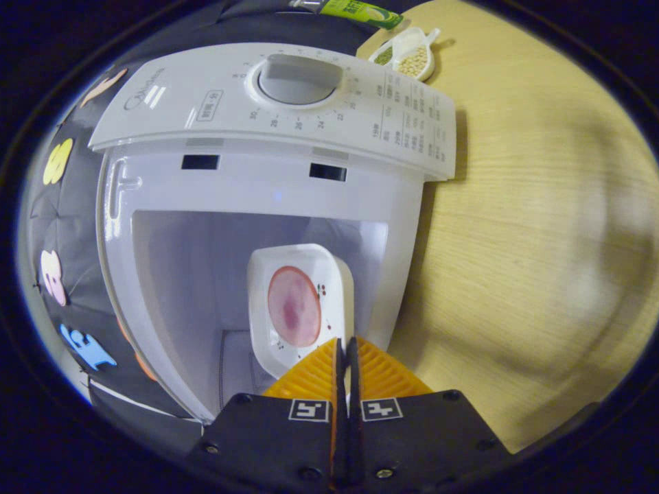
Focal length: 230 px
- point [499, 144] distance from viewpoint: 10.0 centimetres
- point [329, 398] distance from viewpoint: 7.4 centimetres
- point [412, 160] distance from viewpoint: 11.0 centimetres
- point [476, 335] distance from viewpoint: 11.7 centimetres
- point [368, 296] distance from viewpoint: 17.1 centimetres
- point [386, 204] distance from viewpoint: 14.5 centimetres
